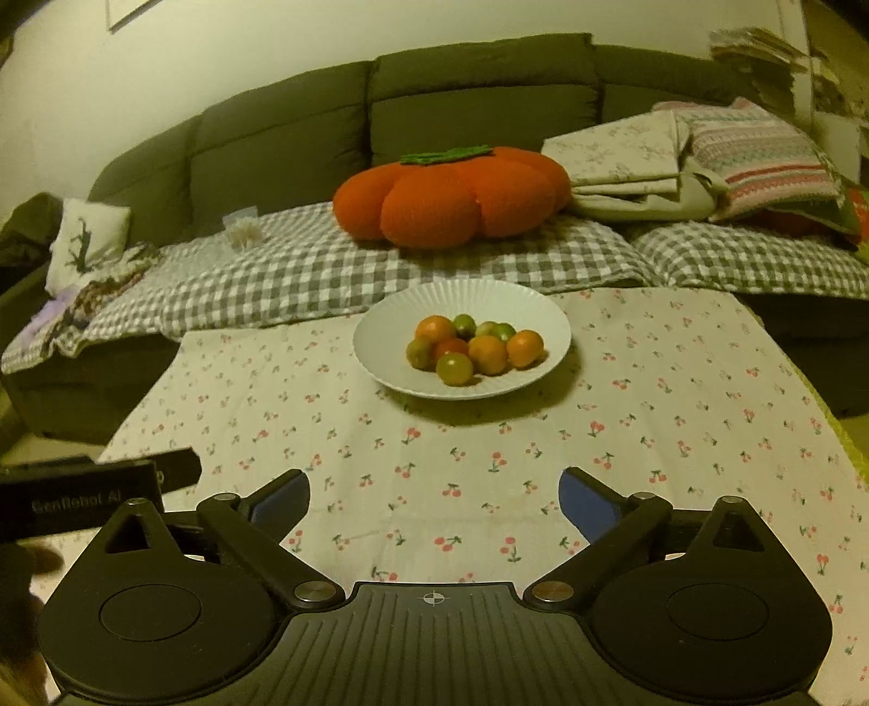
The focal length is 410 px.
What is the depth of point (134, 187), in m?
0.934
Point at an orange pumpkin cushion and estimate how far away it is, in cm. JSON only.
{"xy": [451, 196], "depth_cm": 45.7}
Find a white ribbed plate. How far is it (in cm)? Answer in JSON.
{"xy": [522, 304], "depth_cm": 42.0}
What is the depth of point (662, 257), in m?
0.500
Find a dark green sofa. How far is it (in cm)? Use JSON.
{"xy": [478, 82], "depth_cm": 78.3}
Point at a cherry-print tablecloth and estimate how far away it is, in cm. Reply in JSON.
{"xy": [652, 391], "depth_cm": 32.5}
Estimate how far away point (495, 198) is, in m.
0.460
